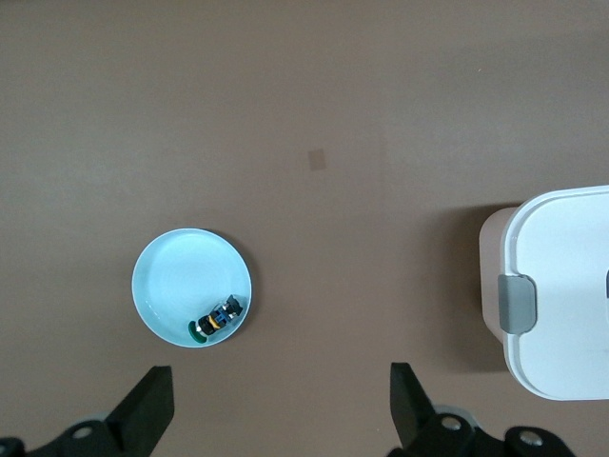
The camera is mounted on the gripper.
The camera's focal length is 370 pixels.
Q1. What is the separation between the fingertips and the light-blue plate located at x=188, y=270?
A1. Looks like 444 mm.

